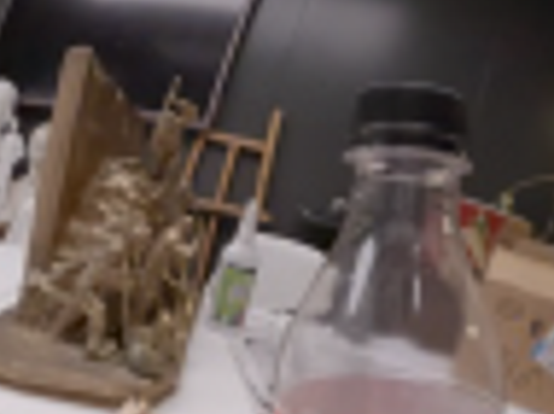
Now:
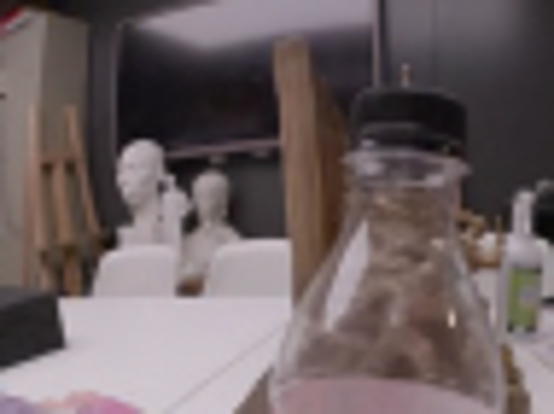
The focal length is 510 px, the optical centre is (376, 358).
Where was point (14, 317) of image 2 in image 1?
out of view
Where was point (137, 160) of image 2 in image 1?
out of view
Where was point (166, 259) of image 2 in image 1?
out of view
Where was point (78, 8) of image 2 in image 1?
out of view
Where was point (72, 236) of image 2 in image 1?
out of view
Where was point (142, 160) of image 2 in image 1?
out of view
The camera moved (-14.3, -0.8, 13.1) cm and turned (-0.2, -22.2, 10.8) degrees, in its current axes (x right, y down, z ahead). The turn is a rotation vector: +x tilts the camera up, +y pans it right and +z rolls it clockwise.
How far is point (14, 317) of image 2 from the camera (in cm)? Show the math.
In image 1: out of view, so can't triangulate
Depth by eye ≈ 66.0 cm
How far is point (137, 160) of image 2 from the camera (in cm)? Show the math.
In image 1: out of view, so can't triangulate
Depth by eye ≈ 209.9 cm
